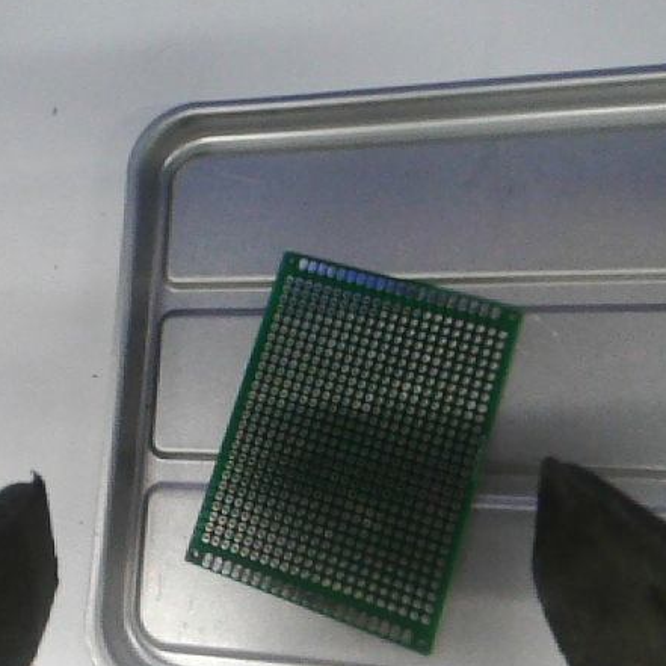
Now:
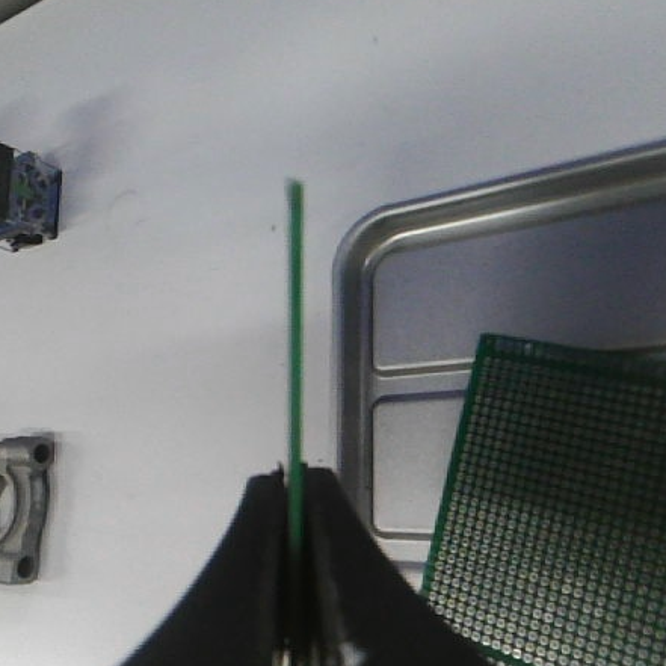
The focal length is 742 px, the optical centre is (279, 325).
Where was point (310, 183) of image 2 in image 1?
[103, 69]
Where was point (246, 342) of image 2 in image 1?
[12, 238]
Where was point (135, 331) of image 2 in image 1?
out of view
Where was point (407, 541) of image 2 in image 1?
[188, 461]
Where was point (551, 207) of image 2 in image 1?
[366, 132]
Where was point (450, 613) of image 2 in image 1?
[230, 534]
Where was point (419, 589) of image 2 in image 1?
[199, 510]
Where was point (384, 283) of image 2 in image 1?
[185, 188]
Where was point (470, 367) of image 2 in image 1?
[271, 285]
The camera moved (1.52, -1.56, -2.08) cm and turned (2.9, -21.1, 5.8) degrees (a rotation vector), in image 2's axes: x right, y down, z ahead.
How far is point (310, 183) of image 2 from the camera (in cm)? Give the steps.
Same point in image 1: (103, 69)
Lens distortion: small
Without the rotation = (103, 69) rotated by (-2.9, 21.1, -5.8) degrees = (358, 121)
Shift in y = 121 - 183 = -62 px
Pixels from centre = 121 - 325 = -204 px
Depth = (focal length · move down - pixels from centre · move ahead) / shift = (742 · (-1.56) - (-204) · (-2.08)) / (-62) = (-1157.52 - 424.32) / (-62) = -1581.84 / (-62) = 25.5 cm
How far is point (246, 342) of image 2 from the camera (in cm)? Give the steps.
Same point in image 1: (12, 238)
Lens distortion: small
Without the rotation = (12, 238) rotated by (-2.9, 21.1, -5.8) degrees = (291, 293)
Shift in y = 293 - 342 = -49 px
Pixels from centre = 293 - 325 = -32 px
Depth = (focal length · move down - pixels from centre · move ahead) / shift = (742 · (-1.56) - (-32) · (-2.08)) / (-49) = (-1157.52 - 66.56) / (-49) = -1224.08 / (-49) = 25.0 cm
